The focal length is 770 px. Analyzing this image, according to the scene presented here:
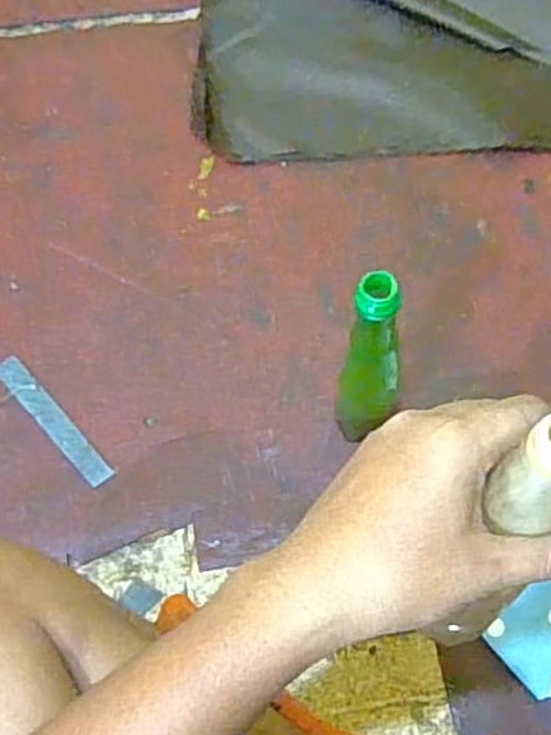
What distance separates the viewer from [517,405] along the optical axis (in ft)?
1.04

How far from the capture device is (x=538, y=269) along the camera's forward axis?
0.81 meters

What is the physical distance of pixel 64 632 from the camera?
42.6 centimetres

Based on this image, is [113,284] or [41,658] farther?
[113,284]

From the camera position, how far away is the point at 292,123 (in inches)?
35.62

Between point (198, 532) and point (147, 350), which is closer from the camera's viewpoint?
point (198, 532)

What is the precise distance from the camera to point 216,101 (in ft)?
3.05

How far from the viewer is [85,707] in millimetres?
287

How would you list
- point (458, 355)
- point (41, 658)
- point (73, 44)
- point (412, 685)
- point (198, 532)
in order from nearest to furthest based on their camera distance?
1. point (41, 658)
2. point (412, 685)
3. point (198, 532)
4. point (458, 355)
5. point (73, 44)

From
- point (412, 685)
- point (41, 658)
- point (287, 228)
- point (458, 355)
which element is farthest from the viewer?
point (287, 228)

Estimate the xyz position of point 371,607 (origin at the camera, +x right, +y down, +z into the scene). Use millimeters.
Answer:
(37, 93, 282)

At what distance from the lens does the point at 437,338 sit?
76.5 cm

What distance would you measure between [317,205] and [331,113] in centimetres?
13.1

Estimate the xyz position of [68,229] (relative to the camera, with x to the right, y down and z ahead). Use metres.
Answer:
(-0.214, -0.136, 0.844)

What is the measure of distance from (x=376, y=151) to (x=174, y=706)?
73.0cm

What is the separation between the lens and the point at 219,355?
76.7 cm

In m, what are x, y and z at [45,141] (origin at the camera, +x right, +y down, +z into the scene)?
(-0.251, -0.240, 0.908)

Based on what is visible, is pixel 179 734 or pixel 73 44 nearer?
pixel 179 734

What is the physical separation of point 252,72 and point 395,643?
66.7cm

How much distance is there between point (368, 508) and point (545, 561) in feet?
0.25

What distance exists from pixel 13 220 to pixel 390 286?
18.93 inches

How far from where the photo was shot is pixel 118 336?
0.78 meters

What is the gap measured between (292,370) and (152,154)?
1.035 feet
